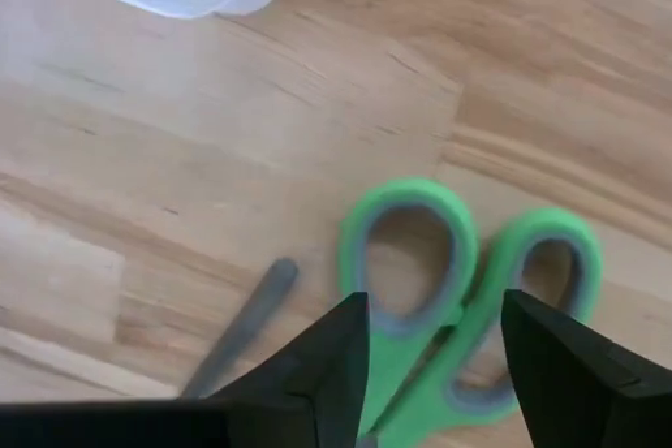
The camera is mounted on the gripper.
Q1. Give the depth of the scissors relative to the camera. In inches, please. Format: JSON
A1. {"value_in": 5}

